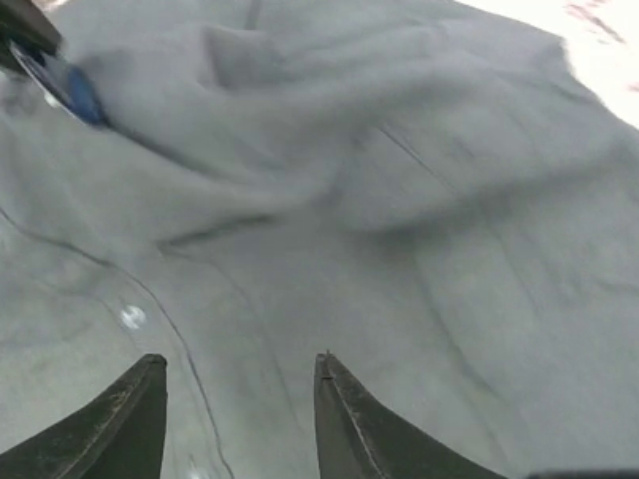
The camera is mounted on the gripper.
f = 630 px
hand lateral shift for the grey button-up shirt at 346,213:
0.043 metres right
